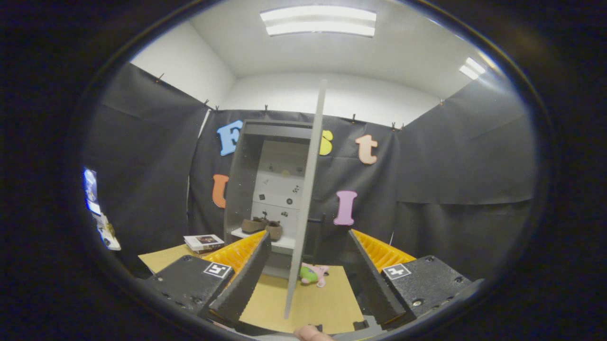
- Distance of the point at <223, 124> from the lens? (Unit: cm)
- It's about 123.0 centimeters away.
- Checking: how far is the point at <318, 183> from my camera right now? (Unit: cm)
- That's 110.3 centimeters.
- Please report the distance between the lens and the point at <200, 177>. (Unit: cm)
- 111.4 centimeters or so.
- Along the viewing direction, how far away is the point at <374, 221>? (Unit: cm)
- 102.8 centimeters.
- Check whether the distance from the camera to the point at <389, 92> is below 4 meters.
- yes
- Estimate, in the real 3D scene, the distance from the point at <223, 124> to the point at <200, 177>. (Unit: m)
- Around 0.597 meters, point to point.
